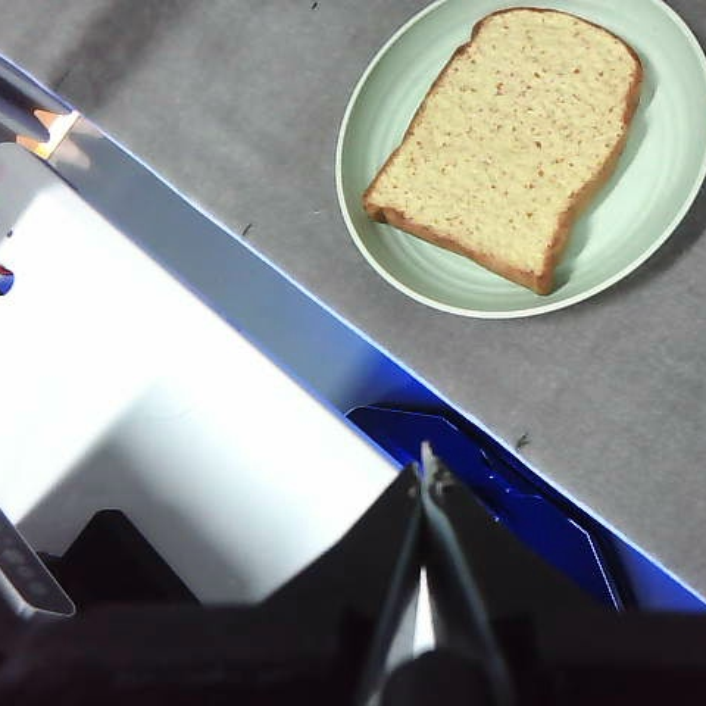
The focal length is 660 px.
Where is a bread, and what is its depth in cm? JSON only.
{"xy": [518, 133], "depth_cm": 35.3}
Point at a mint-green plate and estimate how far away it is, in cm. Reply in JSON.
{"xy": [652, 190], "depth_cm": 34.1}
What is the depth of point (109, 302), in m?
0.436
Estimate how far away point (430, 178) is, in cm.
36.1
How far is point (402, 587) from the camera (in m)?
0.097
